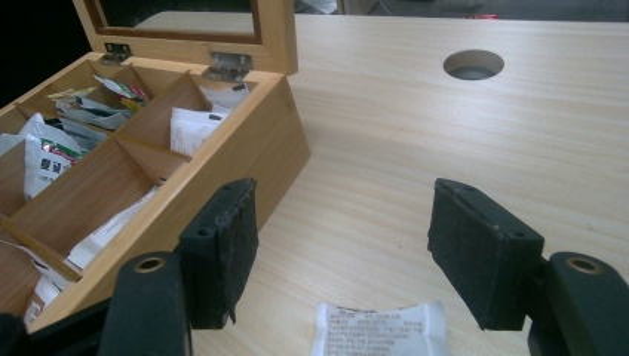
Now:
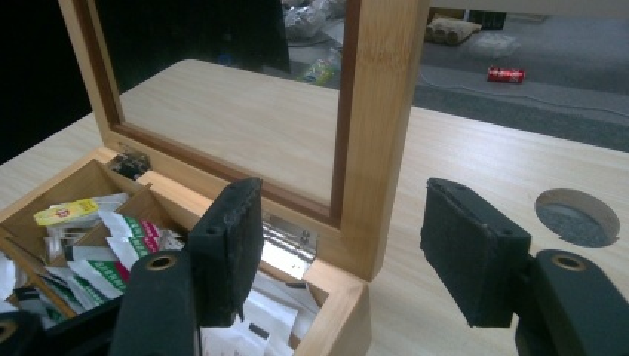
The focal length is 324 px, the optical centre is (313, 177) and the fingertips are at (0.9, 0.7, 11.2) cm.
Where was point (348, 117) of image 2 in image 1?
out of view
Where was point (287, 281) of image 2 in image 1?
[232, 85]
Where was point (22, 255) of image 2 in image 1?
[42, 113]
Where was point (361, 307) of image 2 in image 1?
[280, 90]
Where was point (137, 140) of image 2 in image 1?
[118, 34]
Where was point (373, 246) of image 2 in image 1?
[284, 44]
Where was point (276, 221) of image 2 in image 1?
[222, 55]
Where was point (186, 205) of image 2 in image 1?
[158, 67]
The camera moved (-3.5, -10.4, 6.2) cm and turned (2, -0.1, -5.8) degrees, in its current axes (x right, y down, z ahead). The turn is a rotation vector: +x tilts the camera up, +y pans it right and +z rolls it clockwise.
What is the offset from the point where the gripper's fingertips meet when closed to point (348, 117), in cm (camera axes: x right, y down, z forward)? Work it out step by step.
Same point in image 1: out of view, so can't triangulate
Estimated depth ≈ 11.7 cm
Right of the camera = (x − centre x) × depth / focal length = (348 − 313) × 11.7 / 324 = 1.3 cm
Down from the camera = (y − centre y) × depth / focal length = (117 − 177) × 11.7 / 324 = -2.2 cm
Offset = (right, down, depth) − fingertips = (1.3, -2.2, 11.7) − (0.9, 0.7, 11.2) = (0.4, -2.9, 0.5) cm
Between the fingers? no
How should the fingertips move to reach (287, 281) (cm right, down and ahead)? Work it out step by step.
Same point in image 1: (232, 85)
Lens distortion: small
Without the rotation = (232, 85) rotated by (-2, 0.1, 5.8) degrees = (242, 90)
Shift in y = 90 − 281 = -191 px
Pixels from centre = 90 − 177 = -87 px
Depth = (focal length × move down − pixels from centre × move ahead) / shift = (324 × (-10.4) − (-87) × 6.2) / (-191) = (-3369.6 − (-539.4)) / (-191) = -2830.2 / (-191) = 14.8 cm
Right of the camera = (x − centre x) × depth / focal length = (287 − 313) × 14.8 / 324 = -1.2 cm
Down from the camera = (y − centre y) × depth / focal length = (281 − 177) × 14.8 / 324 = 4.8 cm
Offset = (right, down, depth) − fingertips = (-1.2, 4.8, 14.8) − (0.9, 0.7, 11.2) = (-2.1, 4.1, 3.6) cm
Between the fingers? no
